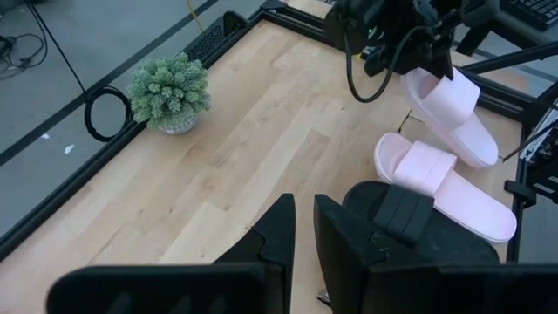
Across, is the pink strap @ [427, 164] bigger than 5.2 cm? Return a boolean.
true
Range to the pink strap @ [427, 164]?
I'd say 47.4 cm.
